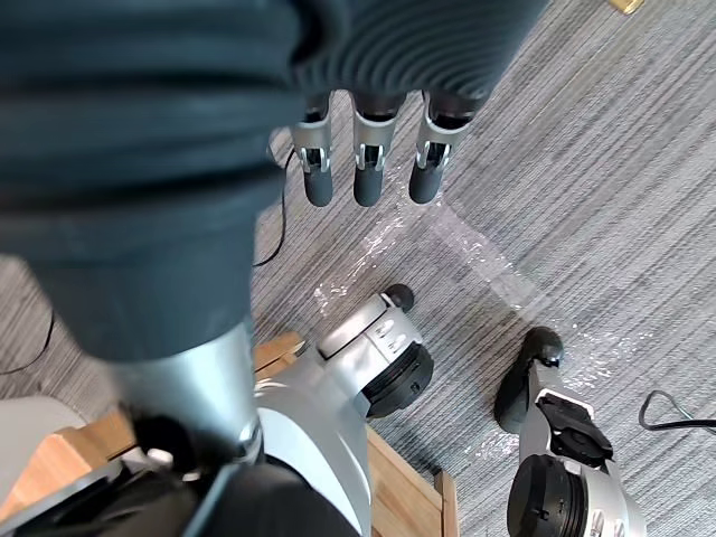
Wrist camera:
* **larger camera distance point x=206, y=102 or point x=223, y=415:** point x=223, y=415
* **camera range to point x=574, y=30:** 603 mm
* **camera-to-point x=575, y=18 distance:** 600 mm
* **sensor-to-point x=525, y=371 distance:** 609 mm
